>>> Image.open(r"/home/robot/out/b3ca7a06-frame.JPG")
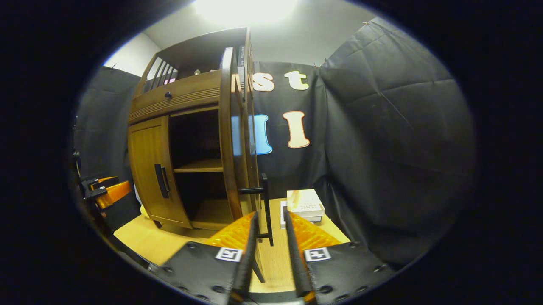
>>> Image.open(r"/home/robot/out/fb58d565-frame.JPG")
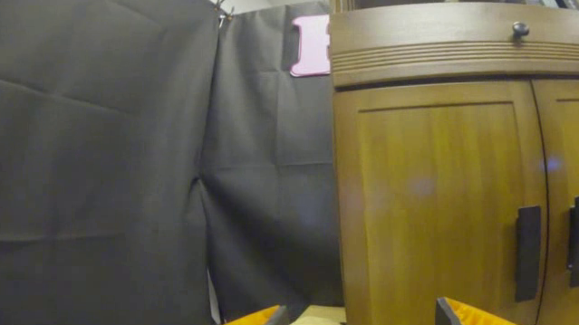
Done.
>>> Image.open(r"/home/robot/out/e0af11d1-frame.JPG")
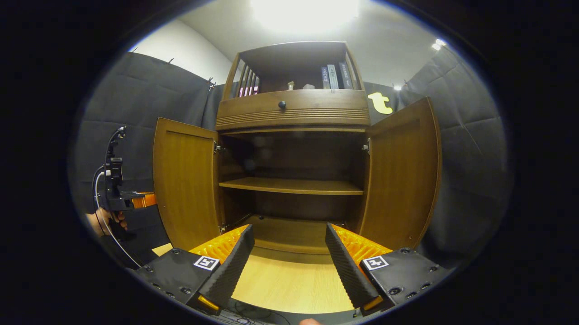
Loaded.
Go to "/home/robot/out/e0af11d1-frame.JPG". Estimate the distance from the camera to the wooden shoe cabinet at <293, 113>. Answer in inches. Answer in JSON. {"estimate_in": 17.1}
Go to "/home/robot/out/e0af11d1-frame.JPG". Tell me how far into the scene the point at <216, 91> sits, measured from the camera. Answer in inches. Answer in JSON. {"estimate_in": 46.3}
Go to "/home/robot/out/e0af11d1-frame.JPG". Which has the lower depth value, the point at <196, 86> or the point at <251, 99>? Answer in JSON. {"estimate": "point at <251, 99>"}
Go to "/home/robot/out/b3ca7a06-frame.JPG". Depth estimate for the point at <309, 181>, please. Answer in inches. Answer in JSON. {"estimate_in": 45.4}
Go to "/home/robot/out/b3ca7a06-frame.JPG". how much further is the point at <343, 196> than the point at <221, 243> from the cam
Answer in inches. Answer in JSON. {"estimate_in": 31.3}
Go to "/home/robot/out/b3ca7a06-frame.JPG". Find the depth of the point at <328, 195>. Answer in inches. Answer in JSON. {"estimate_in": 42.8}
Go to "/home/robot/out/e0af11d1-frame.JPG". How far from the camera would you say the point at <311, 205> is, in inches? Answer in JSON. {"estimate_in": 31.4}
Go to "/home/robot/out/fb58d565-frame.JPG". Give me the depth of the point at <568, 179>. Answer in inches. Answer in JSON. {"estimate_in": 10.0}
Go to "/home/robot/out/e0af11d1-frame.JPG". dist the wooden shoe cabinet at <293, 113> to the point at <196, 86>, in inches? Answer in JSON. {"estimate_in": 49.0}
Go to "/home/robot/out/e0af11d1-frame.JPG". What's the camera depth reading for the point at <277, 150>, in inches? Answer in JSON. {"estimate_in": 32.4}
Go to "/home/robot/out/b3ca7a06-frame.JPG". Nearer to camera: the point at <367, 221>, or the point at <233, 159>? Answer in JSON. {"estimate": "point at <233, 159>"}
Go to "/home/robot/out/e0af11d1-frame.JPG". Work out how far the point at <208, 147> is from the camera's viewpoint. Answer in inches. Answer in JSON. {"estimate_in": 17.7}
